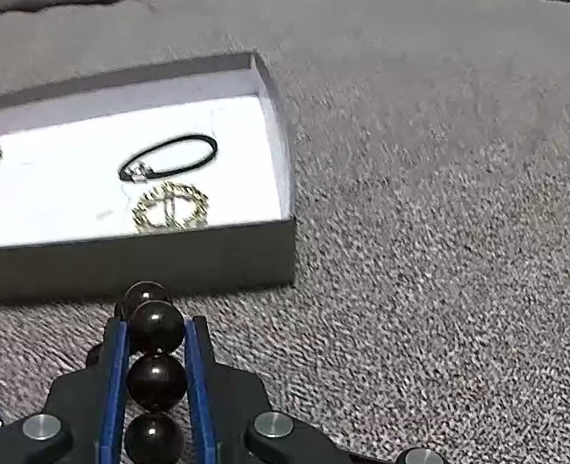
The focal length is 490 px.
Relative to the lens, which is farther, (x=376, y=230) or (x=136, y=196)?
(x=136, y=196)

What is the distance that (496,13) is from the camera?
0.523 metres

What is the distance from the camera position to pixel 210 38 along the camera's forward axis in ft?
1.570

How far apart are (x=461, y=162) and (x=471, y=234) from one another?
6.6 centimetres

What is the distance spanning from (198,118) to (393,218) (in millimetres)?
159

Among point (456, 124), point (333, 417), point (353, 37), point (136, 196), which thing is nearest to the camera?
point (333, 417)

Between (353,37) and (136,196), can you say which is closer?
(136,196)

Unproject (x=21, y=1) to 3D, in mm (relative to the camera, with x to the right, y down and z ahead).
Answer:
(-413, -387, 651)

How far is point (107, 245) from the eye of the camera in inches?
7.32

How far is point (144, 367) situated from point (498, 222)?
0.635 feet

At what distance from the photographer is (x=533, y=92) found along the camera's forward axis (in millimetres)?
353

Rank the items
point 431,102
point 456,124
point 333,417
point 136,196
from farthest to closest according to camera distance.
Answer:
point 431,102 → point 456,124 → point 136,196 → point 333,417

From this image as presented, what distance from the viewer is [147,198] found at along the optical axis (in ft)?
0.842

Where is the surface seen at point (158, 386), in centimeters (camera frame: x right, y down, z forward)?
(-2.8, 3.7, 10.8)

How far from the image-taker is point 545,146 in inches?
11.37

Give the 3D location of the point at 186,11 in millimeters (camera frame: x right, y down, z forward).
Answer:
(-113, -280, 564)

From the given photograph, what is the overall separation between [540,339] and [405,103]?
8.28 inches

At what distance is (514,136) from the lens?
300mm

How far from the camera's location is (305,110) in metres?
0.335

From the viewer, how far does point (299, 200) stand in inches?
10.01

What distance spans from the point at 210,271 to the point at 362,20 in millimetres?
402

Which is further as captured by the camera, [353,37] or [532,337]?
[353,37]

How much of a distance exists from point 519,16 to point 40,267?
0.595 meters
